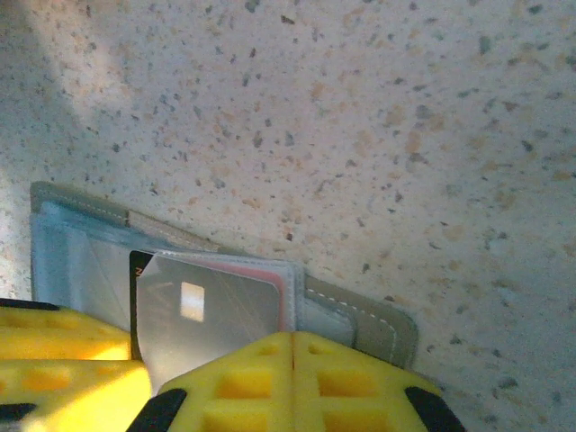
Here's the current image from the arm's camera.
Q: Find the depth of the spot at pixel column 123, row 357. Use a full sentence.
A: The spot at pixel column 123, row 357 appears at a camera distance of 123 mm.
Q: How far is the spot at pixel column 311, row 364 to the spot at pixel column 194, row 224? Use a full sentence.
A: The distance from the spot at pixel column 311, row 364 to the spot at pixel column 194, row 224 is 60 mm.
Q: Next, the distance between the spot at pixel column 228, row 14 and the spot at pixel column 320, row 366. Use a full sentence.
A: In the real scene, the spot at pixel column 228, row 14 and the spot at pixel column 320, row 366 are separated by 91 mm, point to point.
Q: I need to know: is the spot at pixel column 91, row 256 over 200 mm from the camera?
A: nope
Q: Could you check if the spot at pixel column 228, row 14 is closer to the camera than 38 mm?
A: nope
